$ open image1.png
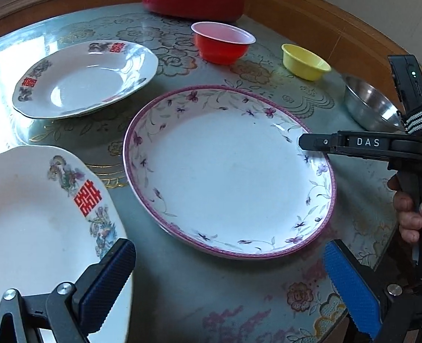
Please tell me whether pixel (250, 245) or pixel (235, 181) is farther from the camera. Pixel (235, 181) sits farther back.
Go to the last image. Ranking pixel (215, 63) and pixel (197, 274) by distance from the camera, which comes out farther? Pixel (215, 63), it's more distant.
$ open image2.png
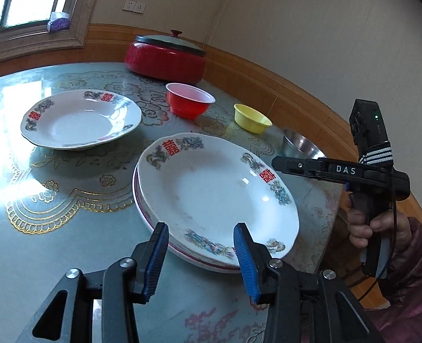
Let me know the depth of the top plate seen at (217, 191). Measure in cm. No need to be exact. Somewhere near 24 centimeters.
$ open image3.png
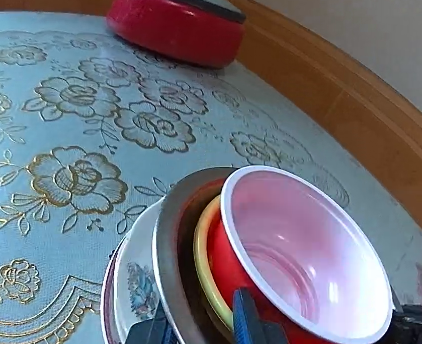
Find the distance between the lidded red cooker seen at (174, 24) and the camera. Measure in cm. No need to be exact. Its depth is about 58 centimeters.
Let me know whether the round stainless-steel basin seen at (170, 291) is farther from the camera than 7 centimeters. Yes
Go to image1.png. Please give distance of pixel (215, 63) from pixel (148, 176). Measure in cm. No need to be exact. My estimate is 28 centimeters.
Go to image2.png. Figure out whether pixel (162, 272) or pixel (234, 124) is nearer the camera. Pixel (162, 272) is in front.
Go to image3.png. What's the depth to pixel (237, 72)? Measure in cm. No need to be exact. Looks like 78 centimeters.
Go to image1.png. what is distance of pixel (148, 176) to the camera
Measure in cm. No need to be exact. Approximately 19 centimeters.
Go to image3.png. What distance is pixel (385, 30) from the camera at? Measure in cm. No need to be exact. 112 centimeters.
